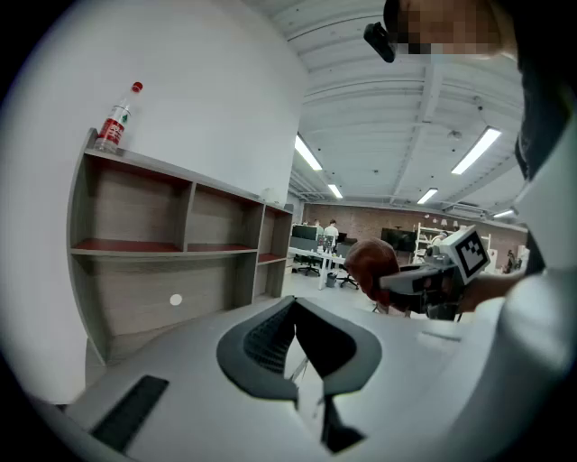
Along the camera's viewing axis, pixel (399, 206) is 426.3 centimeters out.
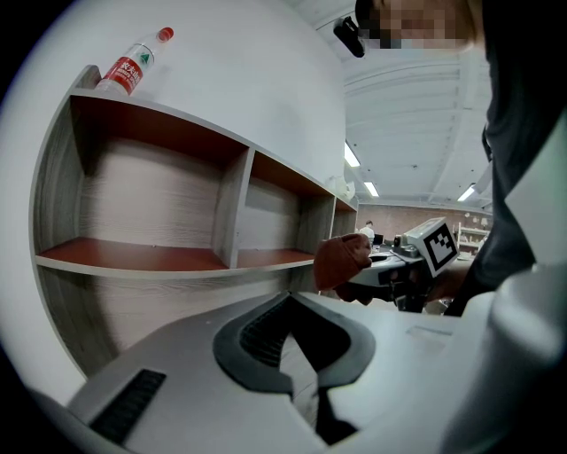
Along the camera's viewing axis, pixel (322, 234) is 43.7 centimeters out.
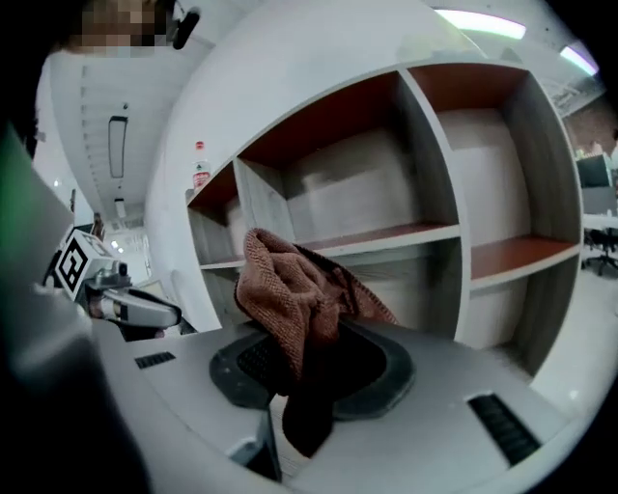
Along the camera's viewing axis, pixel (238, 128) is 40.7 centimeters out.
